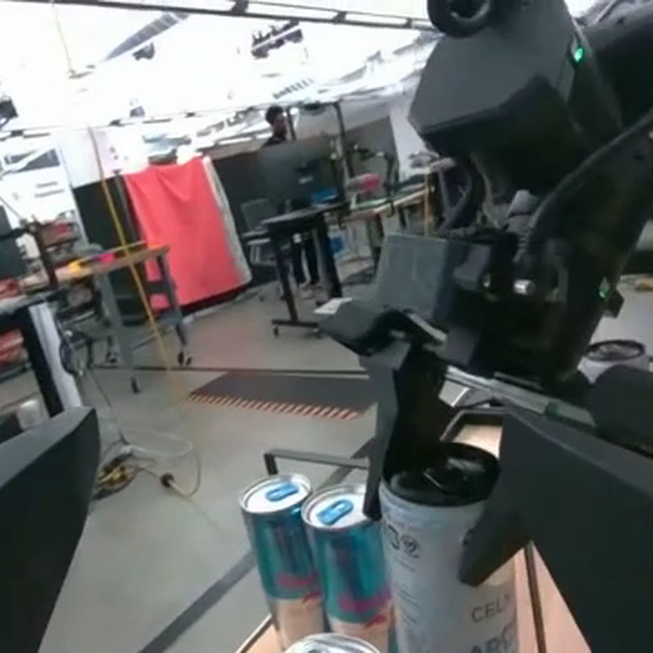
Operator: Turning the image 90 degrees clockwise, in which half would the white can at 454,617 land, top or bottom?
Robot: Bottom.
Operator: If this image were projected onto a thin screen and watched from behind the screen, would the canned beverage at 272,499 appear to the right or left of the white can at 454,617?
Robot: Right.
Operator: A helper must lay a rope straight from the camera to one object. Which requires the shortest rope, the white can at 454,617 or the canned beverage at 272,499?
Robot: The white can.
